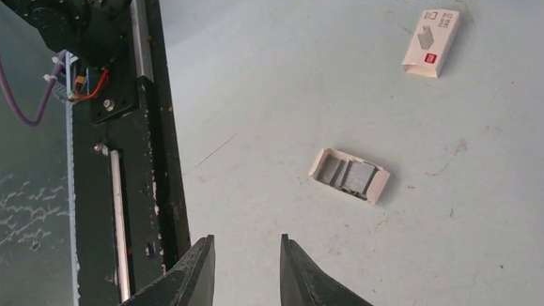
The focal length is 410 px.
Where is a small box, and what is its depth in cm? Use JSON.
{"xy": [436, 29], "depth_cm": 34.4}
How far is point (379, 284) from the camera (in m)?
0.335
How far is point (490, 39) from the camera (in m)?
0.341
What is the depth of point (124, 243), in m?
0.453
